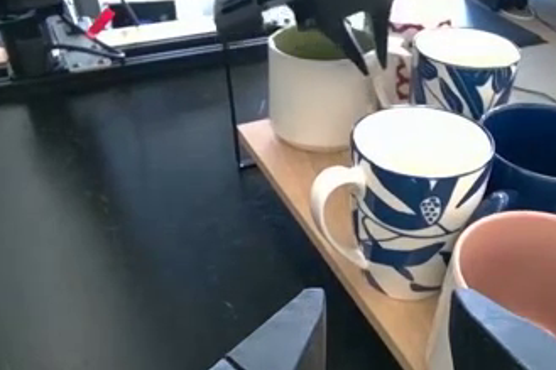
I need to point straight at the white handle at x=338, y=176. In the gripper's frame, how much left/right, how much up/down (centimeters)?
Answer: Left by 1.5 centimeters, down by 2.4 centimeters
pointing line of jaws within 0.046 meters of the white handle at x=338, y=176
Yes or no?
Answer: Yes
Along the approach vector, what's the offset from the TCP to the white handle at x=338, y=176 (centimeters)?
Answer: 20.0 centimeters
